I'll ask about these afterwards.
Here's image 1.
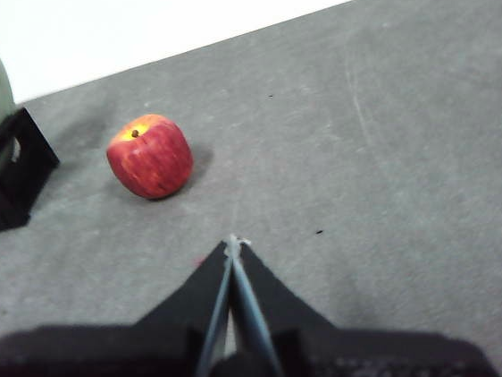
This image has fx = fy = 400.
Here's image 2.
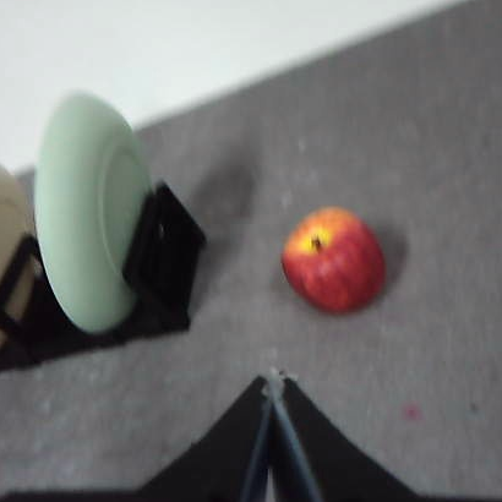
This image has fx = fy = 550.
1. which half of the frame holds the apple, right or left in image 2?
right
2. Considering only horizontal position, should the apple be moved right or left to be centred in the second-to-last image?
right
